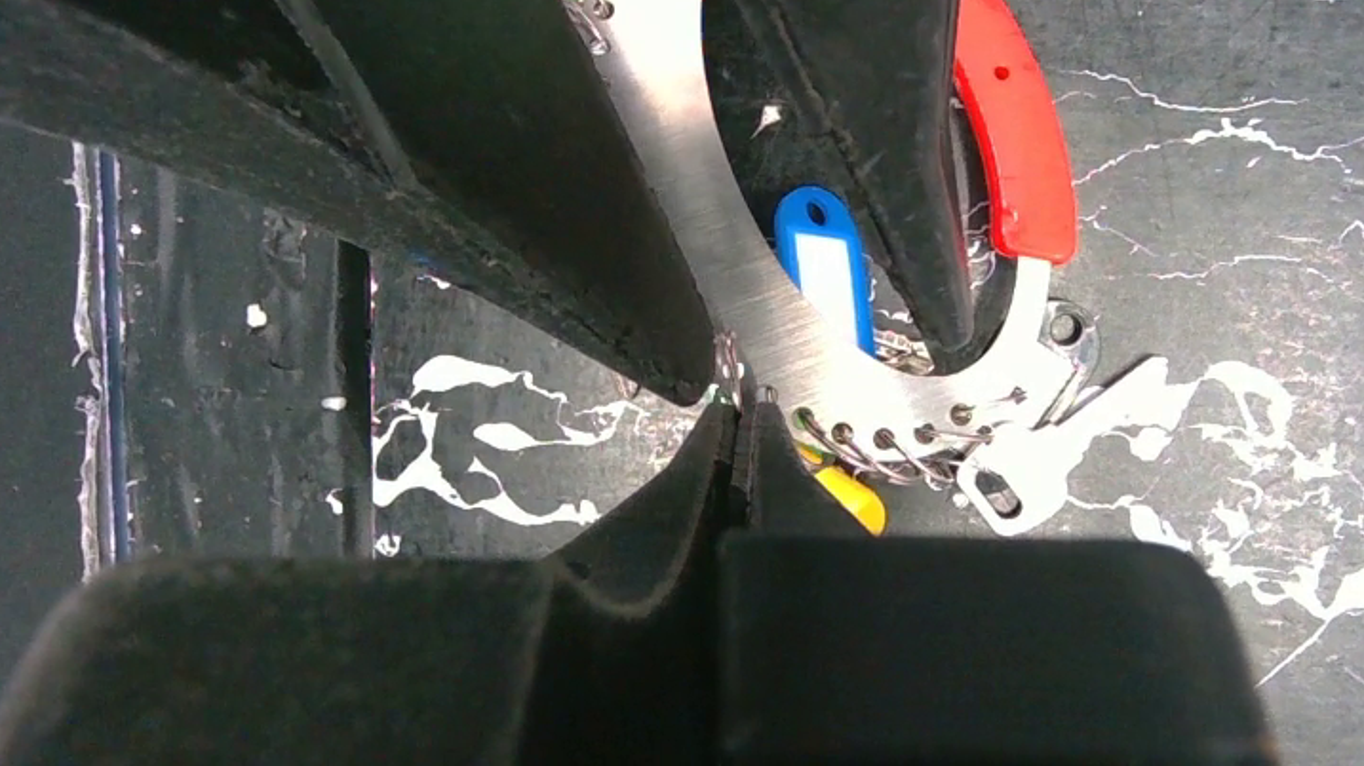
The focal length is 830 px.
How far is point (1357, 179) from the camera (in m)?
0.175
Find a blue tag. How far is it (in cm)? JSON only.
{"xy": [826, 267], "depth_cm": 17.7}
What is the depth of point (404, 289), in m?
0.200
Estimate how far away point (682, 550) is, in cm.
8.0
